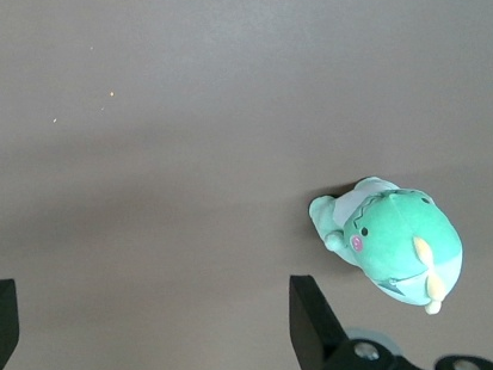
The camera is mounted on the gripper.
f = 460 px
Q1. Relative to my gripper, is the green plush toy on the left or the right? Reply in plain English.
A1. Confirmed: right.

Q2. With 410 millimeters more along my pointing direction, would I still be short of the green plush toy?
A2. No

